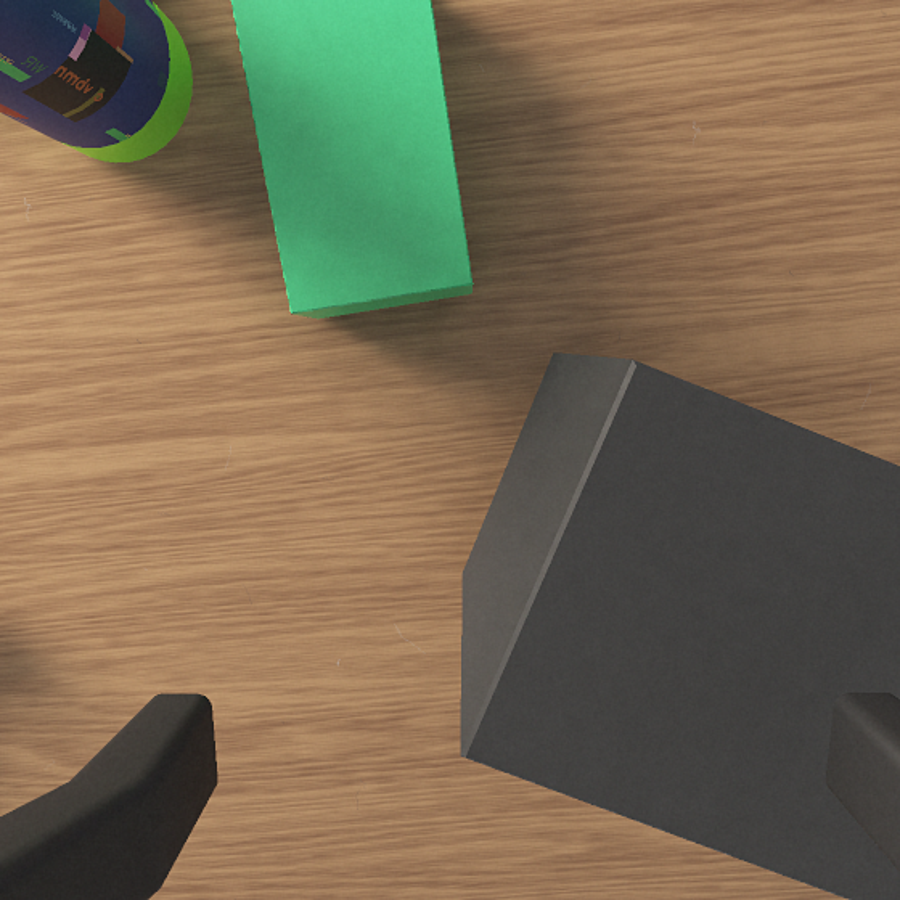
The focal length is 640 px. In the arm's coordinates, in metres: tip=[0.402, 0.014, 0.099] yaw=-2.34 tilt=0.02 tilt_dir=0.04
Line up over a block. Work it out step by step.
Block: at (355, 151)
Spot straight below the gripper: (513, 692)
Gap right in the image ≈ -0.036 m
Gap up in the image ≈ 0.110 m
Image right, in the arm's axes = (cos(yaw), sin(yaw)) = (cos(-2.34), sin(-2.34)) = (-0.696, -0.718)
Image up, in the arm's axes = (-sin(yaw), cos(yaw)) = (0.718, -0.696)
Move = gap right × image right + gap up × image up = -0.036 × (-0.696, -0.718) + 0.110 × (0.718, -0.696) = (0.104, -0.051) m
Target = tip + move = (0.402, 0.014) + (0.104, -0.051) = (0.506, -0.037) m
Length of the move = √(0.104² + (-0.051)²) = 0.116 m
Lined up to begin with (within 0.02 m)? 0.116 ≥ 0.02, so no
